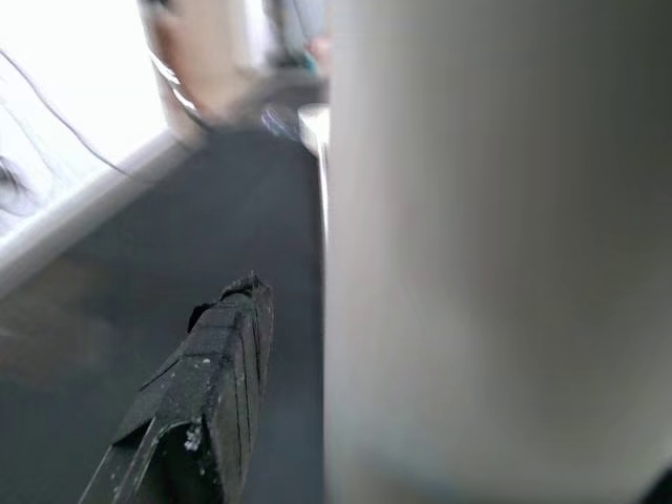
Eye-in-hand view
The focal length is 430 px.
- If I'm looking through this camera, how far away is pixel (224,384)? Measure in m.
- Approximately 0.069 m.
- From this vantage point, how far off is pixel (143,403)? Measure in m.
- Approximately 0.067 m.
- What distance is pixel (655,156) from the camera at? Measure in m.
- Approximately 0.043 m.
